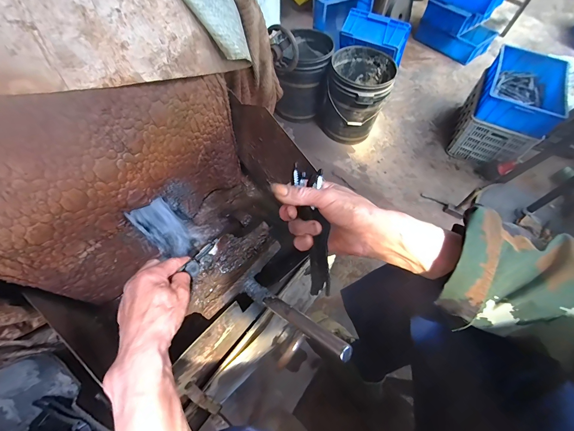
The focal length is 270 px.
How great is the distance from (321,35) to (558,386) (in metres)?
1.91

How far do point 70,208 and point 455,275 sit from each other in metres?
0.46

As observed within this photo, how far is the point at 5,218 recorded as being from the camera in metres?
0.31

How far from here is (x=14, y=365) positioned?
43.3cm

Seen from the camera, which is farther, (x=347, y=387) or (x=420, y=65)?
(x=420, y=65)

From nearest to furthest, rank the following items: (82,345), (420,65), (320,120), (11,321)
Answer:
1. (11,321)
2. (82,345)
3. (320,120)
4. (420,65)

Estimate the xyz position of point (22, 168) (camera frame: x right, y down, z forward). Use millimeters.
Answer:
(-295, -52, 307)

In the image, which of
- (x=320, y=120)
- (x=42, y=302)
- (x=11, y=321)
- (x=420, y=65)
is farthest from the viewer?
(x=420, y=65)

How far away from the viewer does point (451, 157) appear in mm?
1741

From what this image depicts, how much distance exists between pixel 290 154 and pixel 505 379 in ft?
1.40

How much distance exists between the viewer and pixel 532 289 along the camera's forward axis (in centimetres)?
25.7

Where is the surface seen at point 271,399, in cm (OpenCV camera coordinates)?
(-5.8, 71.1, 106.2)

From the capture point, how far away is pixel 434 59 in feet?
7.76

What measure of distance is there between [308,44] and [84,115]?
179.3 cm

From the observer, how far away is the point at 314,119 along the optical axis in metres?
1.80

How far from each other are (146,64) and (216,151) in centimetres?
20.9

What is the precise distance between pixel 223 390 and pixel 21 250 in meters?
0.49

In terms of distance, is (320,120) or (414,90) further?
(414,90)

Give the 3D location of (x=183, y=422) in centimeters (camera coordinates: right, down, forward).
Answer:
(-9.3, 18.7, 24.7)

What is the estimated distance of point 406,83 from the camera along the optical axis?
85.99 inches

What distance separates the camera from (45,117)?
1.029ft

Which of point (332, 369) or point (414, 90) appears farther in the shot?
point (414, 90)

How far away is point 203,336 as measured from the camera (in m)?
0.35
